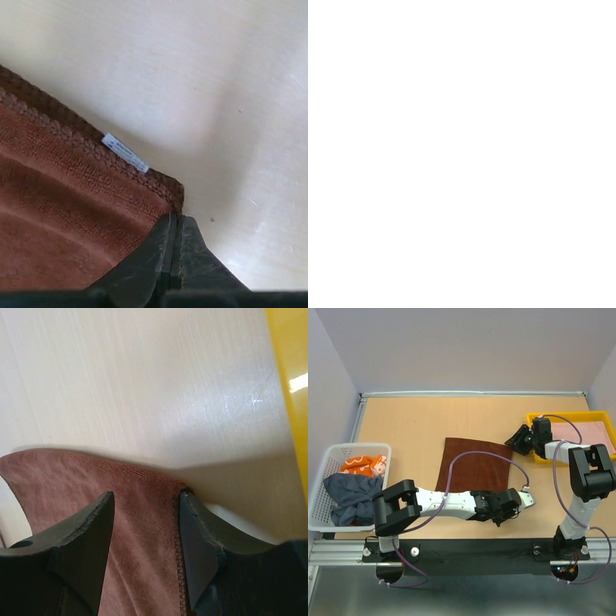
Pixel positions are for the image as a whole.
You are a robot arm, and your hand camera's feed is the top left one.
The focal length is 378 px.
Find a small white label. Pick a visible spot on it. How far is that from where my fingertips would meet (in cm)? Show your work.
Where the fingertips would meet: at (178, 221), depth ≈ 14.9 cm
Small white label: at (125, 151), depth ≈ 16.8 cm
Ahead = object depth - fingertip depth = 16.8 - 14.9 = 1.9 cm
Right of the fingertips ≈ -2.4 cm
Down from the fingertips ≈ -2.9 cm
Straight-line distance = sqrt(ahead^2 + right^2 + down^2) = sqrt(1.9^2 + (-2.4)^2 + (-2.9)^2) = 4.2 cm
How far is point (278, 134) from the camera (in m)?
0.166
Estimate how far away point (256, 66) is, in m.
0.159
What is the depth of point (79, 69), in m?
0.162
